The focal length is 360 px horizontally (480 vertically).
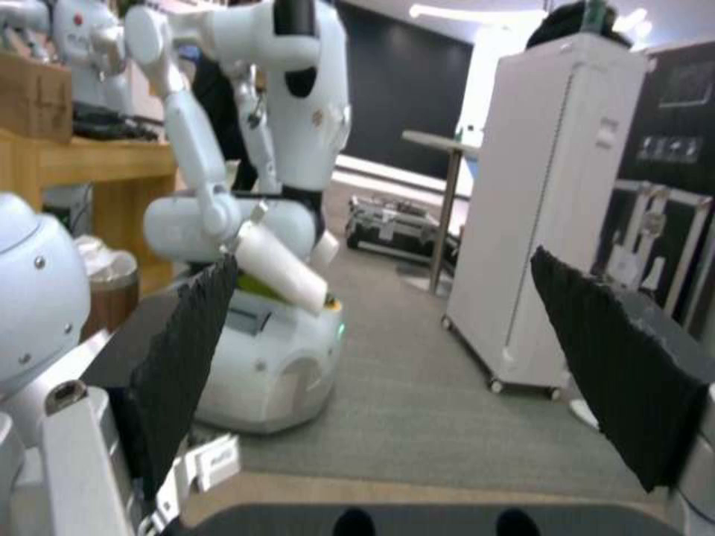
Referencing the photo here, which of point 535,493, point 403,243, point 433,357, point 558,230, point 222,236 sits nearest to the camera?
point 222,236

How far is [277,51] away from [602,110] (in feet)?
3.657

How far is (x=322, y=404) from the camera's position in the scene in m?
1.080

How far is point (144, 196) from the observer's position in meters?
1.425

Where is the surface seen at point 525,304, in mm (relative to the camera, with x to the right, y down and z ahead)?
(626, 99, 1373)

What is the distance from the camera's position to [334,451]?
39.47 inches

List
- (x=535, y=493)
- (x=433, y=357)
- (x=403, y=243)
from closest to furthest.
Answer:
(x=535, y=493) < (x=433, y=357) < (x=403, y=243)

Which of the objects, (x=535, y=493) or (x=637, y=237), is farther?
(x=637, y=237)

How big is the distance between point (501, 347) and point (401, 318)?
1.858ft

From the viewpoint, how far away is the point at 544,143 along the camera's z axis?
4.353 feet

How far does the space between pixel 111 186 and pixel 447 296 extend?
181.5 cm

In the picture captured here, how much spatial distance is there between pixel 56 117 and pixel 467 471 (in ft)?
4.484

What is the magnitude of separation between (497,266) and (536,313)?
0.214 m

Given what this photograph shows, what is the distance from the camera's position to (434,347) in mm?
1685

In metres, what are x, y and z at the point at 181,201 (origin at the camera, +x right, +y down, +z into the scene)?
(-0.510, -0.145, 1.036)

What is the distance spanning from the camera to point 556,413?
1.414 meters

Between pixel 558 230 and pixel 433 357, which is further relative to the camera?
pixel 433 357

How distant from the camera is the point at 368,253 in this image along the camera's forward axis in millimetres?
2792

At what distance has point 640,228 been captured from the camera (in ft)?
5.015

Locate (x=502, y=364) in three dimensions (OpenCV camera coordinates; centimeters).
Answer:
(55.8, 28.0, 142.2)

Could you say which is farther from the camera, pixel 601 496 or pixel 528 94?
pixel 528 94

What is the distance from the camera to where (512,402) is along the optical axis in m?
1.412

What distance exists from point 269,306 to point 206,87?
1.680 metres
